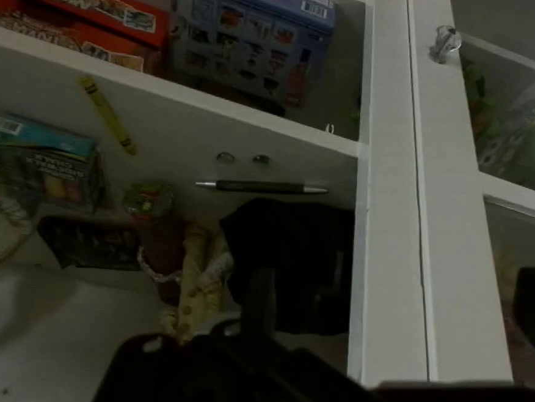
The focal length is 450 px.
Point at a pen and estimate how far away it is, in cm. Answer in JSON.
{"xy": [261, 188], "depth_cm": 45.0}
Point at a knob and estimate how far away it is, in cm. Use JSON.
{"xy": [446, 44], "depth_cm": 46.1}
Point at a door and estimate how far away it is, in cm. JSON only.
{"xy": [459, 215], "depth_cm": 35.6}
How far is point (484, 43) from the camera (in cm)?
61.3
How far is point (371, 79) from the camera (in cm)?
43.8
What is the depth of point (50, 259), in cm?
62.8
